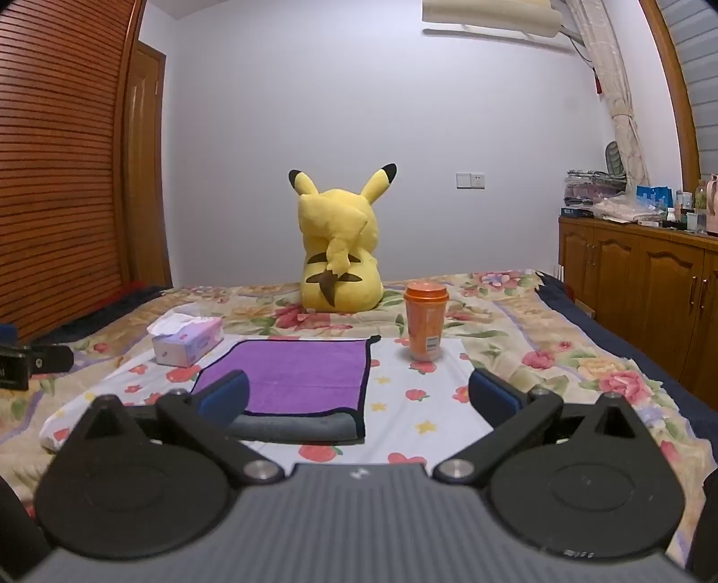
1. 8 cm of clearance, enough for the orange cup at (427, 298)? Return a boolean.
True
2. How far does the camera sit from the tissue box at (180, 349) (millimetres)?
563 mm
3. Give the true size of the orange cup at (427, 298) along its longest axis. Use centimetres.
14.2 cm
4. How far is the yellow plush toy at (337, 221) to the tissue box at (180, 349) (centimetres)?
50.8 cm
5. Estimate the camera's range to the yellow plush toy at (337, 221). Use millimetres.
863 mm
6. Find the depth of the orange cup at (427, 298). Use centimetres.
56.0 cm
